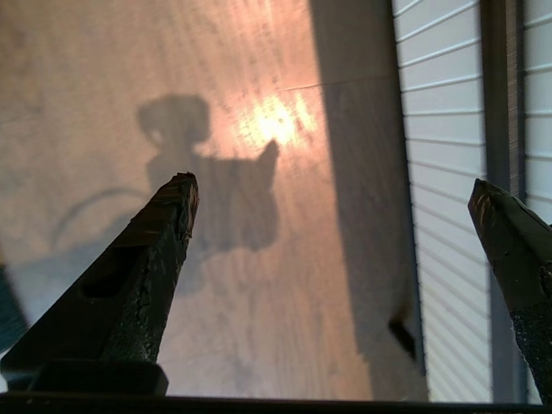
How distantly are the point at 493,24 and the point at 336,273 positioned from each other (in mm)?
362

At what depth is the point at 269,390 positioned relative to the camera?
521 mm

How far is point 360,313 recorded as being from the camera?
0.507m

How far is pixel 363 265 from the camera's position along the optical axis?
492 millimetres

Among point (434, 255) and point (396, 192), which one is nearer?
point (434, 255)

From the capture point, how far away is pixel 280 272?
48.2 centimetres

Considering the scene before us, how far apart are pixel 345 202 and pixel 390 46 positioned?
196 millimetres

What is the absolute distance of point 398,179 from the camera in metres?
0.469

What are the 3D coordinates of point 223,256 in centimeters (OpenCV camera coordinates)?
(-6.5, 6.2, 47.1)

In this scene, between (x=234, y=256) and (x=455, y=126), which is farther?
(x=234, y=256)

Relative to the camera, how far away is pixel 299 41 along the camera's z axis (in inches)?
16.63

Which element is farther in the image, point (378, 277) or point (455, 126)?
point (378, 277)

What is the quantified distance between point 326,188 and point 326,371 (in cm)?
26.7

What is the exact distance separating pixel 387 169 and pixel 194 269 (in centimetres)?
27.6

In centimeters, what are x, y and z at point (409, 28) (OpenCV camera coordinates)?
(10.8, -14.5, 29.1)

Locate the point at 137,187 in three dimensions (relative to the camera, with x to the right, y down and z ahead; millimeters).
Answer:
(-162, -23, 444)

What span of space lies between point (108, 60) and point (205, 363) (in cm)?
39.0

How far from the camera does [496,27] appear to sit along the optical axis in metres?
0.176

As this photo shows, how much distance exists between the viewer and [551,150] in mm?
168

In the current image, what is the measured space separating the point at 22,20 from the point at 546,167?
0.486 metres

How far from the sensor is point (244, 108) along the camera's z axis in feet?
1.424
